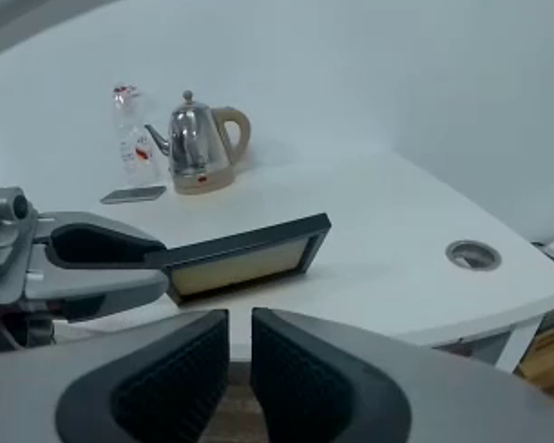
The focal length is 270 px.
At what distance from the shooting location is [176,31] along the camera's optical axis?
58.6 cm

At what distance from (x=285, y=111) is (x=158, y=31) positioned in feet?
1.37

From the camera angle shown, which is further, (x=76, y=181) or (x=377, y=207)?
(x=76, y=181)

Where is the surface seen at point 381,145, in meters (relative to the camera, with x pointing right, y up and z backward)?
(0.294, 0.206, -0.726)

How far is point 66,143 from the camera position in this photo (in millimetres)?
723

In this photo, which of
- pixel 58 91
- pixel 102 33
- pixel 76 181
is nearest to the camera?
pixel 102 33

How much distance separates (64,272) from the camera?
144 mm

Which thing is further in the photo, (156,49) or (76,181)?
(76,181)

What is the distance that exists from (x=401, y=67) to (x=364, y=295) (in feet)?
2.11

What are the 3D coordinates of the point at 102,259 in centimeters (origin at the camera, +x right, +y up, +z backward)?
(-14.8, -3.7, -20.8)

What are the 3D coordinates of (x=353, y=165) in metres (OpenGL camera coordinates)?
(0.192, 0.135, -0.658)

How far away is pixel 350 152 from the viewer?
738mm

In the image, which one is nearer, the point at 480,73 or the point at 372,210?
the point at 372,210

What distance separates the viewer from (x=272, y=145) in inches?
28.78

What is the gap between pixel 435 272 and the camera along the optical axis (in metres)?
0.28

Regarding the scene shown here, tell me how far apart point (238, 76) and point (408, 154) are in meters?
0.52

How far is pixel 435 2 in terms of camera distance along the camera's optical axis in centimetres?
54.3

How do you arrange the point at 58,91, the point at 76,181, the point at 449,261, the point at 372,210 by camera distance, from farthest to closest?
the point at 76,181, the point at 58,91, the point at 372,210, the point at 449,261

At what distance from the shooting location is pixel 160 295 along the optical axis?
183 mm

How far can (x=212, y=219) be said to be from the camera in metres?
0.48

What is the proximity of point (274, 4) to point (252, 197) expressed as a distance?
50.0 centimetres

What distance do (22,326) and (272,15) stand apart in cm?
75.6

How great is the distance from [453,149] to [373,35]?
40.2 cm
